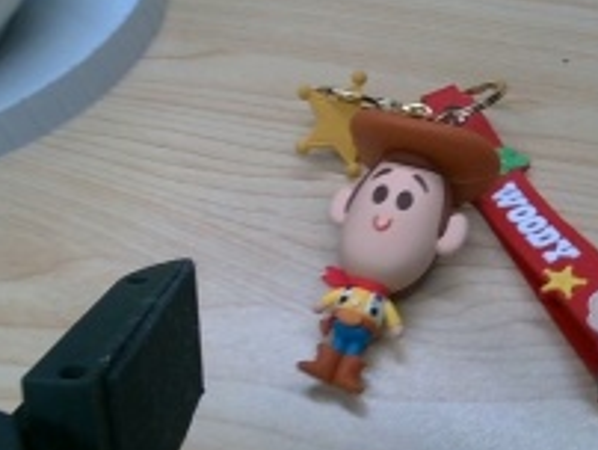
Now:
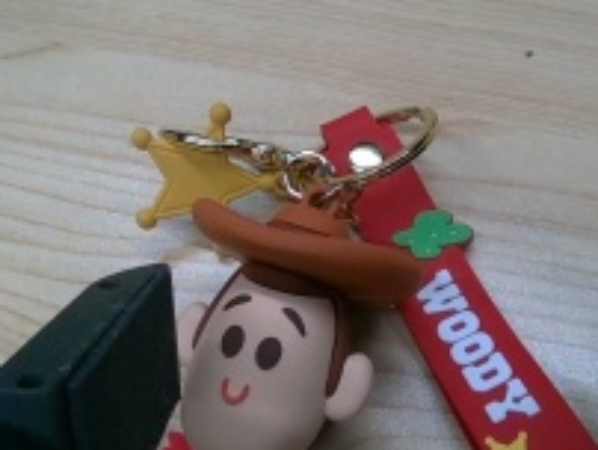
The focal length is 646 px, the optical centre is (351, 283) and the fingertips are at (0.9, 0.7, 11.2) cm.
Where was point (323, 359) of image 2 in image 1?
[437, 211]
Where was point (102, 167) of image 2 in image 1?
[260, 125]
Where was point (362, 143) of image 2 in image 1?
[451, 107]
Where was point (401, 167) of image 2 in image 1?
[481, 112]
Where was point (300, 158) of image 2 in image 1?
[413, 107]
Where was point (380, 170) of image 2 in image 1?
[468, 113]
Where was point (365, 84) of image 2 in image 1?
[449, 77]
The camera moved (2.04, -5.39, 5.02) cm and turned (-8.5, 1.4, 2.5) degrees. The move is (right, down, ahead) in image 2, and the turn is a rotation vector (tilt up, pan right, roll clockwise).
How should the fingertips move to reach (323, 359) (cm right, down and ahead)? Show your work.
In image 1: (437, 211)
Lens distortion: small
Corrected for the turn = (437, 211) rotated by (8.5, -1.4, -2.5) degrees = (418, 109)
Disparity in y = 109 - 359 = -250 px
Pixels from centre = 109 - 283 = -174 px
Depth = (focal length × move down - pixels from centre × move ahead) / disparity = (646 × (-5.39) - (-174) × 5.02) / (-250) = (-3481.94 - (-873.48)) / (-250) = -2608.46 / (-250) = 10.4 cm
Right of the camera = (x - centre x) × depth / focal length = (323 - 351) × 10.4 / 646 = -0.5 cm
Down from the camera = (y - centre y) × depth / focal length = (359 - 283) × 10.4 / 646 = 1.2 cm
Offset = (right, down, depth) - fingertips = (-0.5, 1.2, 10.4) - (0.9, 0.7, 11.2) = (-1.4, 0.5, -0.8) cm
Between the fingers? yes
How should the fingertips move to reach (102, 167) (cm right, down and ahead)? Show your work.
In image 1: (260, 125)
Lens distortion: small
Corrected for the turn = (260, 125) rotated by (8.5, -1.4, -2.5) degrees = (230, 23)
Disparity in y = 23 - 167 = -144 px
Pixels from centre = 23 - 283 = -260 px
Depth = (focal length × move down - pixels from centre × move ahead) / disparity = (646 × (-5.39) - (-260) × 5.02) / (-144) = (-3481.94 - (-1305.2)) / (-144) = -2176.74 / (-144) = 15.1 cm
Right of the camera = (x - centre x) × depth / focal length = (102 - 351) × 15.1 / 646 = -5.8 cm
Down from the camera = (y - centre y) × depth / focal length = (167 - 283) × 15.1 / 646 = -2.7 cm
Offset = (right, down, depth) - fingertips = (-5.8, -2.7, 15.1) - (0.9, 0.7, 11.2) = (-6.7, -3.4, 3.9) cm
Between the fingers? no
